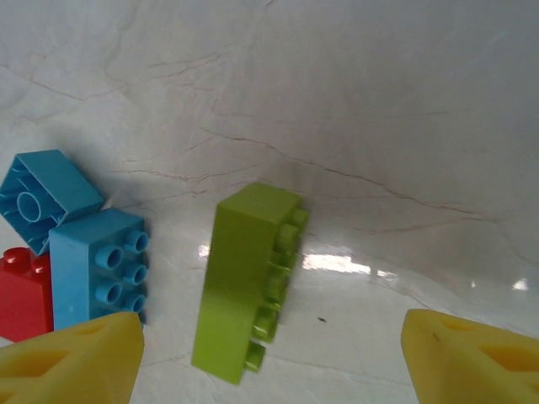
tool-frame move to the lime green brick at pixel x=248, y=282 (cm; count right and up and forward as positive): (-1, 1, 1)
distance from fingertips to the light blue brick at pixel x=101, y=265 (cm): 7
